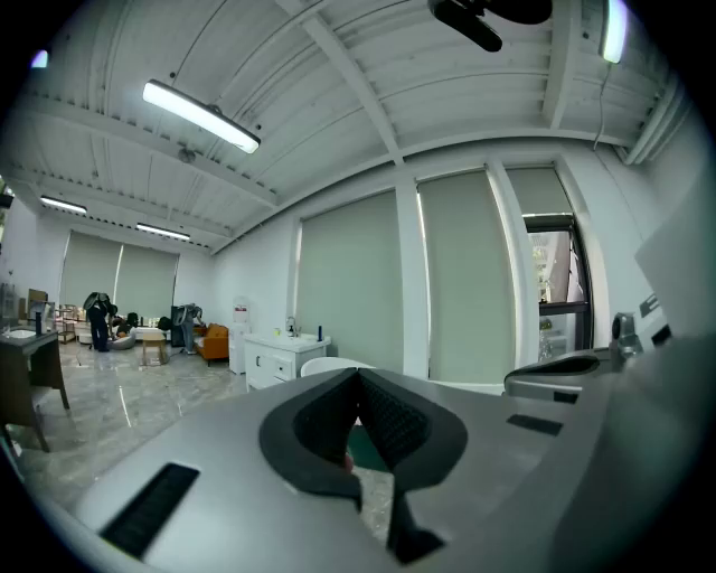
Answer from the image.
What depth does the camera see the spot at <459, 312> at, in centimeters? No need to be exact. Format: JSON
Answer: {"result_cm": 141}
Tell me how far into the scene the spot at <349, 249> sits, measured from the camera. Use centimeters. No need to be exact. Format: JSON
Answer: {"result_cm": 204}
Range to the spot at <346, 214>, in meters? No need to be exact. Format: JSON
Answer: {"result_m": 2.14}
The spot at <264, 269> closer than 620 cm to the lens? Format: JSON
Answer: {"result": true}
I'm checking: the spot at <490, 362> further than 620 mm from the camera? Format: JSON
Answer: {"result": true}
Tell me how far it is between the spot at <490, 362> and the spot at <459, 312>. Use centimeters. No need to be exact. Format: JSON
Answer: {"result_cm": 54}
